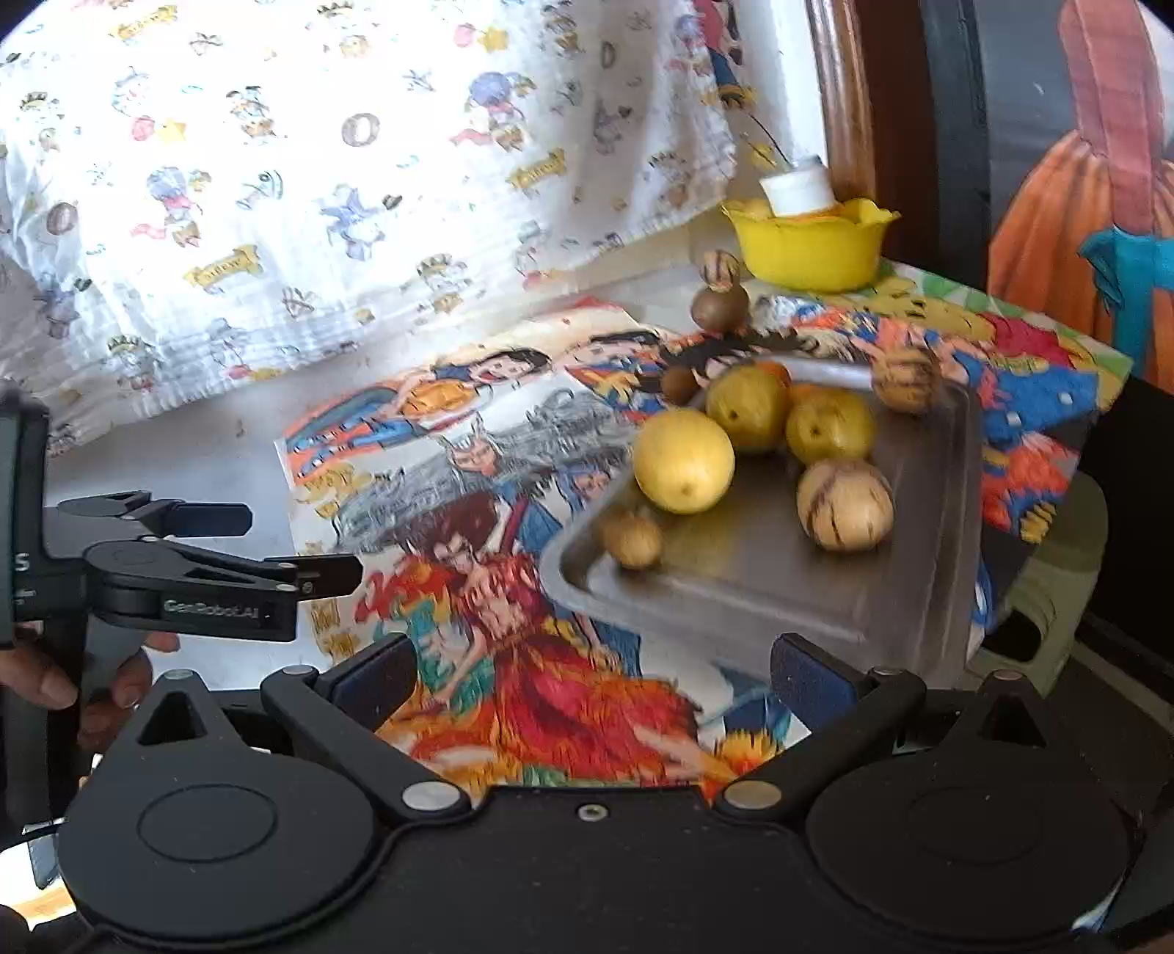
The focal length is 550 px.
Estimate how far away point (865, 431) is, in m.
0.281
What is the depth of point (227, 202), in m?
0.336
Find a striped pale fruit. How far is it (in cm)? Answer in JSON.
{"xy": [846, 505], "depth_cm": 23.9}
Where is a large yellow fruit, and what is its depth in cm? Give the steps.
Pixel: (684, 461)
Edges: (683, 407), (683, 514)
Apparent size = 514 − 407 = 107 px
Physical size ≈ 5.8 cm
Depth = focal length × physical size / apparent size = 550 × 5.8 / 107 = 29.8 cm
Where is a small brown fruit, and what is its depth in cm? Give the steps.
Pixel: (633, 540)
Edges: (602, 541), (662, 541)
Apparent size = 662 − 602 = 60 px
Physical size ≈ 3.1 cm
Depth = focal length × physical size / apparent size = 550 × 3.1 / 60 = 28.4 cm
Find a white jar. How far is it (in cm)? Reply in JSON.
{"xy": [797, 193], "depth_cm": 51.2}
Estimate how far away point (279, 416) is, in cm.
48.6
